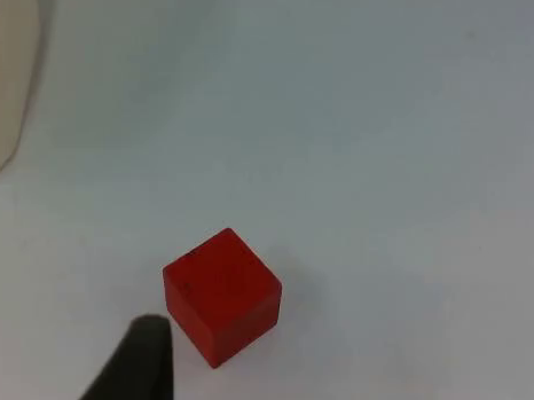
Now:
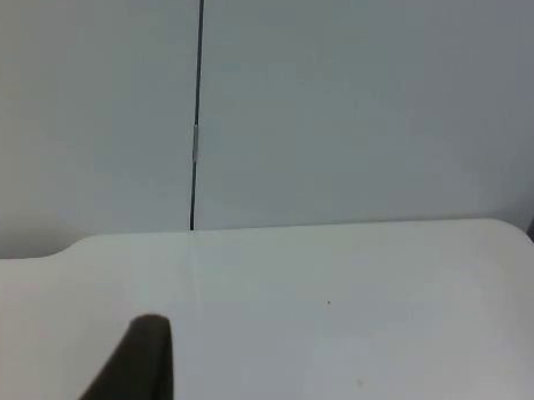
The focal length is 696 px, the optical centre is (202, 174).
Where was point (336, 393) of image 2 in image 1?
[445, 40]
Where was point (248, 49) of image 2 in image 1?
out of view
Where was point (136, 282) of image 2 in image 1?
out of view
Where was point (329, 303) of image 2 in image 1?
out of view
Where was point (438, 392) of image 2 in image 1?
out of view
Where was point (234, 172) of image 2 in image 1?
out of view
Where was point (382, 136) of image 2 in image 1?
out of view
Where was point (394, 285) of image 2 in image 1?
out of view
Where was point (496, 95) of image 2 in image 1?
out of view
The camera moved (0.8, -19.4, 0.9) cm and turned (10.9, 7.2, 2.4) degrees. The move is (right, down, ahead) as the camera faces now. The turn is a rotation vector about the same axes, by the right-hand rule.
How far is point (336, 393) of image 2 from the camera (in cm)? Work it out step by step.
Match in image 1: (445, 40)
Lens distortion: small
With the camera's turn undone = (445, 40) rotated by (-10.9, -7.2, -2.4) degrees = (344, 169)
Parallax in y = 169 − 393 = -224 px
Pixels from centre = 169 − 174 = -5 px
Depth = (focal length × move down − pixels from centre × move ahead) ÷ parallax = (696 × (-19.4) − (-5) × 0.9) ÷ (-224) = (-13502.4 − (-4.5)) ÷ (-224) = -13497.9 ÷ (-224) = 60.3 cm
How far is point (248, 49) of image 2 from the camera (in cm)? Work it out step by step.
Match in image 1: out of view, so can't triangulate
Depth ≈ 61.5 cm
